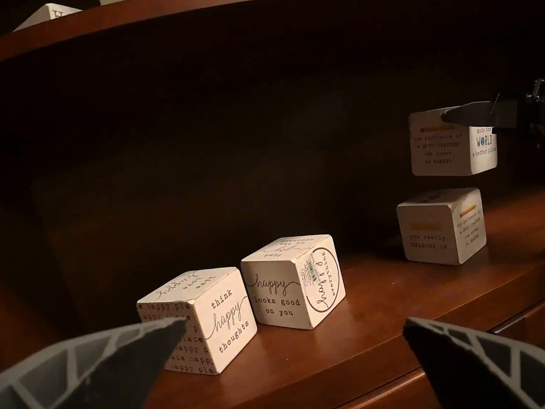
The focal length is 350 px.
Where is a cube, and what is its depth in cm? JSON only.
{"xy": [211, 298], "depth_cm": 31.6}
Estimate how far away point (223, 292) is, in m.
0.330
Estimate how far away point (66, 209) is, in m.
0.467
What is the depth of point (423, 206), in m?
0.409
